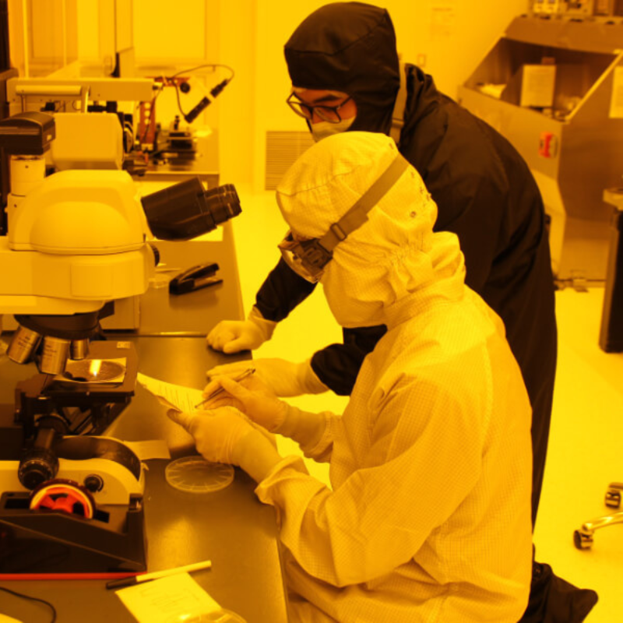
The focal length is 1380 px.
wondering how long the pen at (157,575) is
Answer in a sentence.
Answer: The true length of the pen at (157,575), not its pixel size, is 13 centimetres.
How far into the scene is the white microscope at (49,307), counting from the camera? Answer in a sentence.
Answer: The white microscope at (49,307) has a depth from the camera of 174 centimetres.
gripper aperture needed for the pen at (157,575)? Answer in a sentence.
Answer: The real-world width of the pen at (157,575) is close to 1 centimetre.
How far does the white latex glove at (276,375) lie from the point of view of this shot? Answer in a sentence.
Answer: The white latex glove at (276,375) appears at a camera distance of 238 centimetres.
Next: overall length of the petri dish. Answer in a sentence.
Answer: The length of the petri dish is about 9 centimetres.
